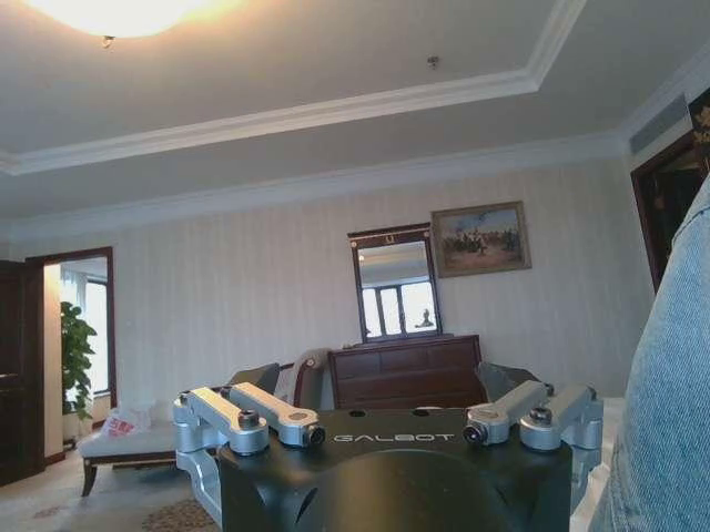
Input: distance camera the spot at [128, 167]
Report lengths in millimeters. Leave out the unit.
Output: 3389
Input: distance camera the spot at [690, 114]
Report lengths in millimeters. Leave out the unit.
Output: 2961
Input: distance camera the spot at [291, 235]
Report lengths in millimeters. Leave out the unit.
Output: 4057
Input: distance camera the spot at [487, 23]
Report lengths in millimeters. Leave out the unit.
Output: 2470
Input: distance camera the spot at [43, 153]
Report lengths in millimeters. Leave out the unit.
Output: 3210
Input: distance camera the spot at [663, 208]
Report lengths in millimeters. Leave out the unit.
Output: 3693
